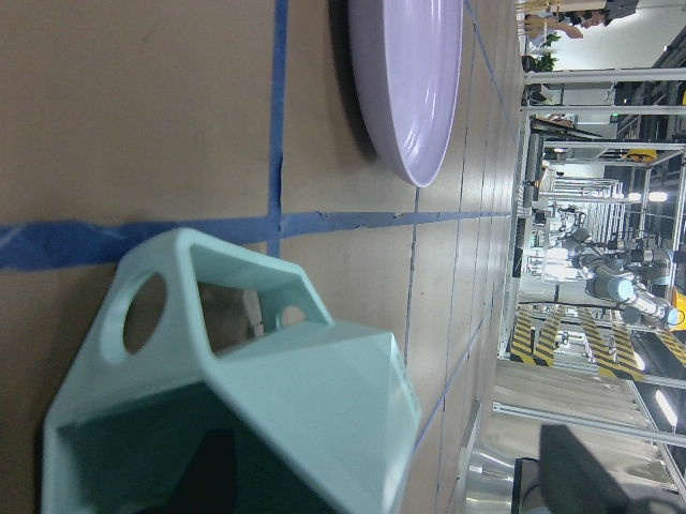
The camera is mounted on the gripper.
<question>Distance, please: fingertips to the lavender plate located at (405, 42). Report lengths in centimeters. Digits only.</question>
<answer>27</answer>
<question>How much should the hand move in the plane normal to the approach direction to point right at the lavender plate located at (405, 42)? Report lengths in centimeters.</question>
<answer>right 3; up 18</answer>
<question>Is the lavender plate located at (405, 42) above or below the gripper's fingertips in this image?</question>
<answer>above</answer>
